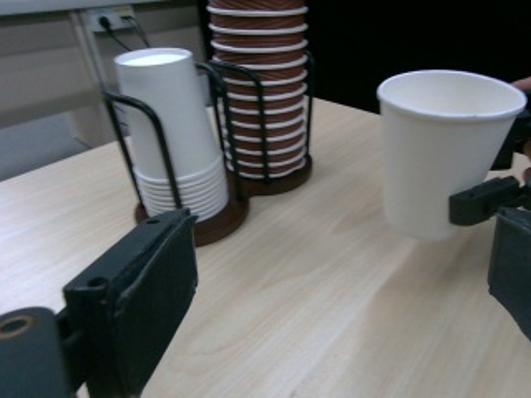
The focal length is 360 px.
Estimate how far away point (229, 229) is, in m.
0.322
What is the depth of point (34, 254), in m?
0.302
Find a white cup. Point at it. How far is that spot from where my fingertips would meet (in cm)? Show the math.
Where the fingertips would meet: pixel (345, 223), depth ≈ 11.4 cm
White cup: pixel (445, 143), depth ≈ 19.1 cm
Ahead = object depth - fingertip depth = 19.1 - 11.4 = 7.7 cm
Right of the fingertips ≈ 6.0 cm
Down from the fingertips ≈ -3.7 cm
Distance = sqrt(ahead^2 + right^2 + down^2) = sqrt(7.7^2 + 6.0^2 + (-3.7)^2) = 10.4 cm
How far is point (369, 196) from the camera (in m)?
0.378
